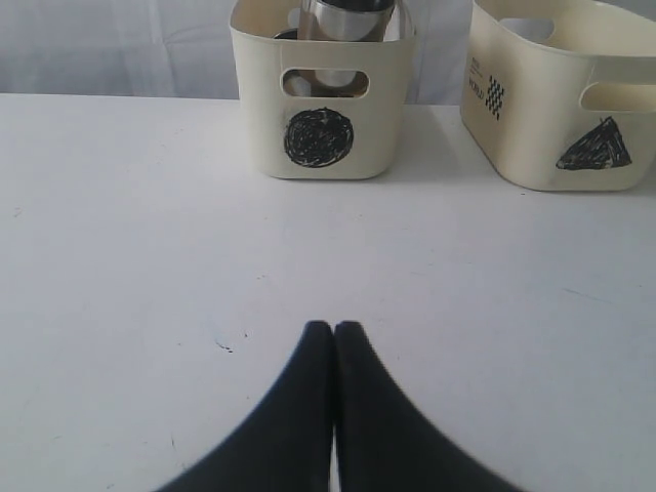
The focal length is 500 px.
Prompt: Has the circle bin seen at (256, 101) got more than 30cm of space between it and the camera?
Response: Yes.

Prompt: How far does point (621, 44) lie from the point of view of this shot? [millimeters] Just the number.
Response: 544

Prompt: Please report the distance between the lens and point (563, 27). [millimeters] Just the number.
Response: 633

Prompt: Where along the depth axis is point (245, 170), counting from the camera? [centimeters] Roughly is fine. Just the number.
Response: 53

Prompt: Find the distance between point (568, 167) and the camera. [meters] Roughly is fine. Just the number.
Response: 0.49

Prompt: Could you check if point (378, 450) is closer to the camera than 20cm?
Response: Yes.

